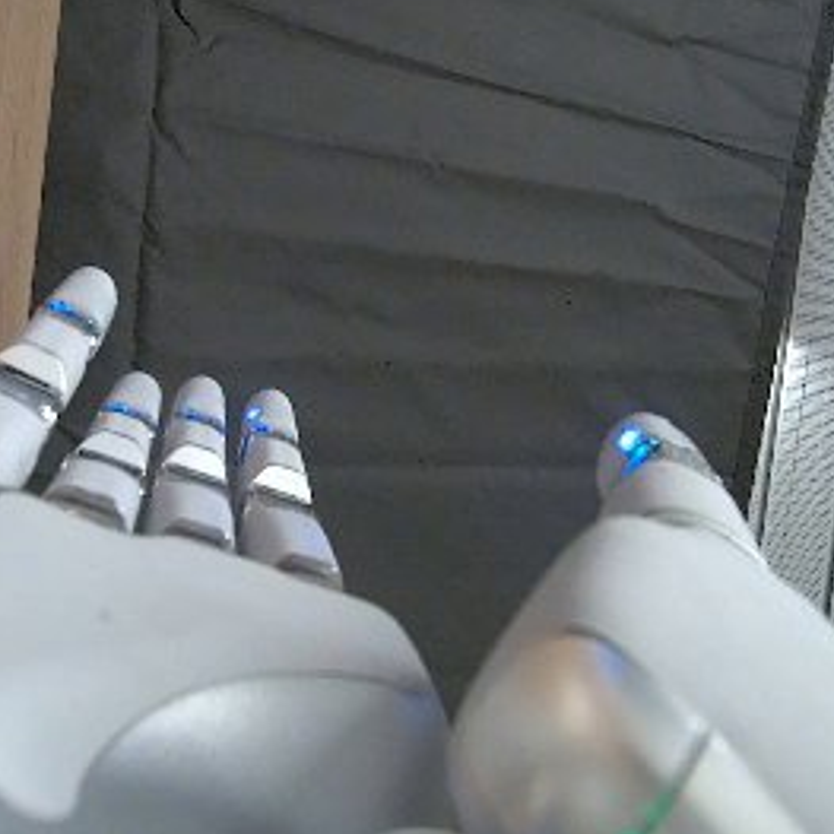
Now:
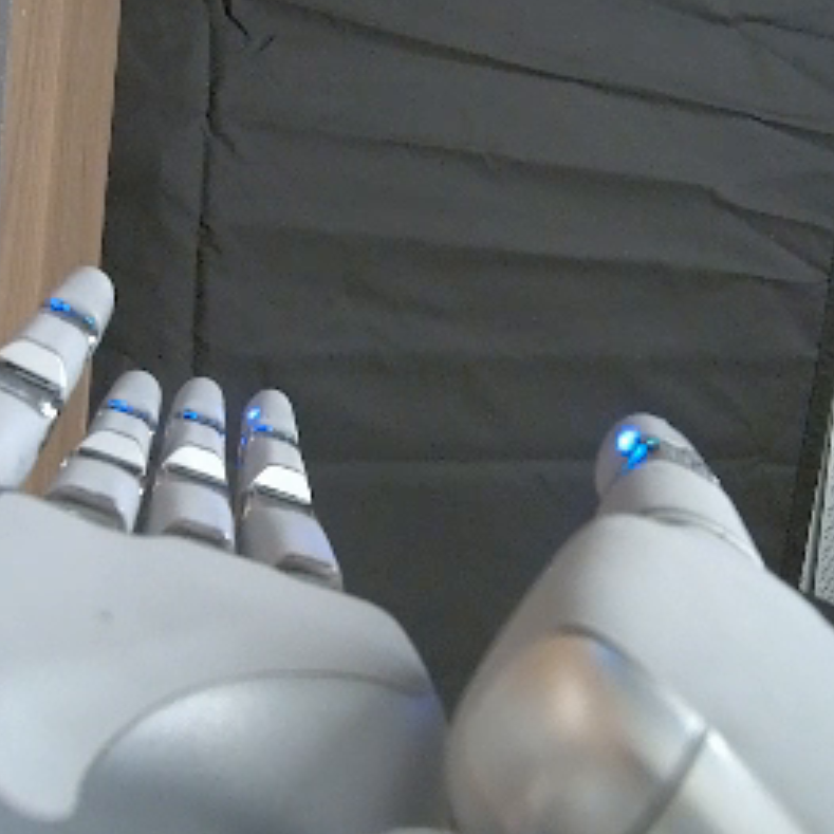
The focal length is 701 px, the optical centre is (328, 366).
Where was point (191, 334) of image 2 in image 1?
[134, 333]
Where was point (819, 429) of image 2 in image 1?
[754, 441]
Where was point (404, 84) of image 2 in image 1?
[353, 89]
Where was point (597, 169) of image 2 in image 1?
[543, 181]
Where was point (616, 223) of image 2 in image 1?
[561, 234]
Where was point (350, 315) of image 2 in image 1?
[296, 318]
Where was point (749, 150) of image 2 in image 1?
[691, 167]
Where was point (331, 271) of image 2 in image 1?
[277, 273]
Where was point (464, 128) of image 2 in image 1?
[413, 135]
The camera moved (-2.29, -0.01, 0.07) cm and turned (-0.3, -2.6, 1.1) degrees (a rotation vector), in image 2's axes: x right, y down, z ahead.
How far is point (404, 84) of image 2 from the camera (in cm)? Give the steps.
In image 1: (353, 89)
Lens distortion: small, but non-square pixels can throw off triangulation
Estimated depth ≈ 67.4 cm
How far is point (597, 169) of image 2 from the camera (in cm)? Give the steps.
In image 1: (543, 181)
Lens distortion: small, but non-square pixels can throw off triangulation
Estimated depth ≈ 73.9 cm
